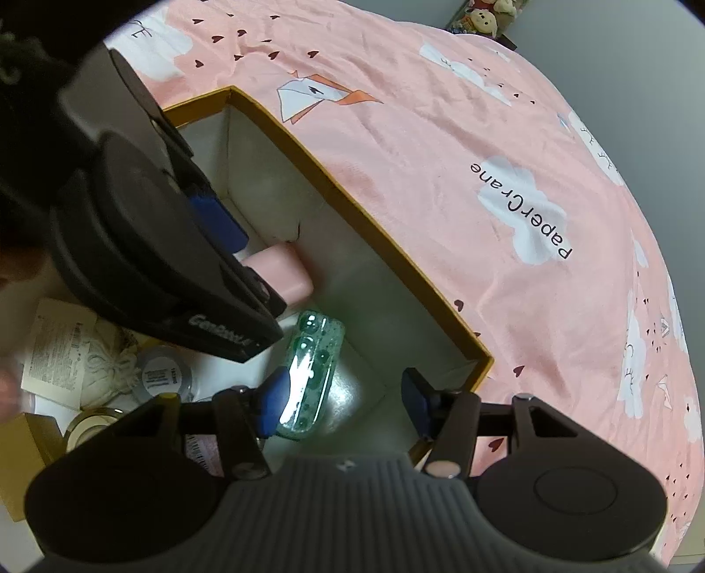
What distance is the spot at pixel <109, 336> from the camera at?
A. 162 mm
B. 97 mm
A
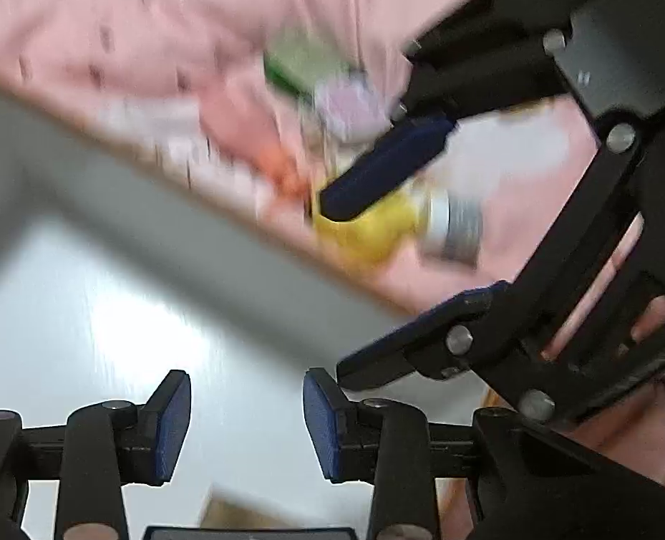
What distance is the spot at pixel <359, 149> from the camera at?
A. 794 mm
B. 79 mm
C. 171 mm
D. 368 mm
D
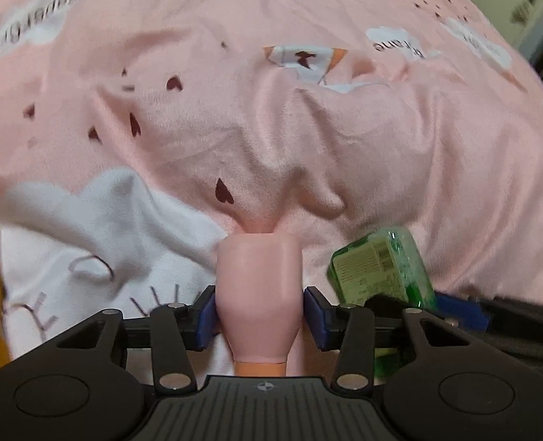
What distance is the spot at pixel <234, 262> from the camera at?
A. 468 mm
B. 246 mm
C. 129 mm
C
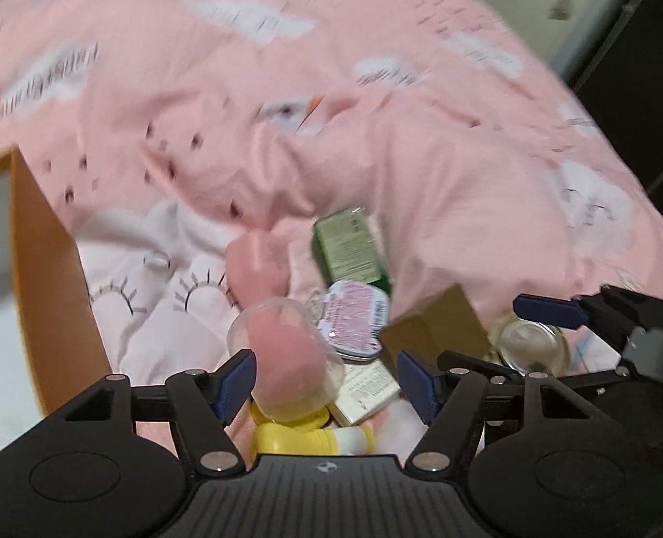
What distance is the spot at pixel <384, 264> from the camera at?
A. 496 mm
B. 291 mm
B
